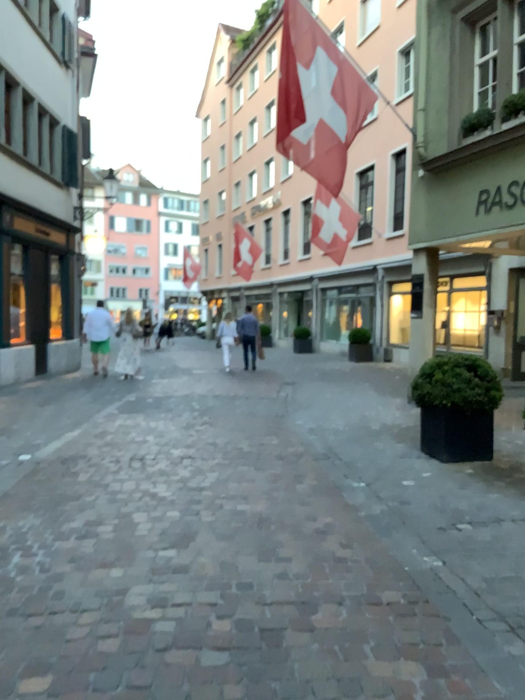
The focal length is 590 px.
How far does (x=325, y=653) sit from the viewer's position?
90.1 inches

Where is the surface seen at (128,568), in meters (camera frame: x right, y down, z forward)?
(-0.67, 1.14, 2.97)

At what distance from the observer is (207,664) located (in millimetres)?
2186

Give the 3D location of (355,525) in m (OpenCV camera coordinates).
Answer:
(0.60, 1.16, 3.75)

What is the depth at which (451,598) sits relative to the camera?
283 centimetres

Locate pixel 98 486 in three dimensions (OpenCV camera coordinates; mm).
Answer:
(-1212, 1074, 4371)

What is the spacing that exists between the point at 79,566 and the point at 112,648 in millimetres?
818

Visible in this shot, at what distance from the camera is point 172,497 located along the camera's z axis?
412cm

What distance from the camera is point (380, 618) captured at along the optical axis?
259cm

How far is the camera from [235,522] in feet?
12.1

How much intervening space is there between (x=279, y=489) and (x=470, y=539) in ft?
4.63

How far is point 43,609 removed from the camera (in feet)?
8.38

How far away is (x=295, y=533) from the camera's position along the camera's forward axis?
354 centimetres

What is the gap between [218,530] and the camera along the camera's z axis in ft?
11.6
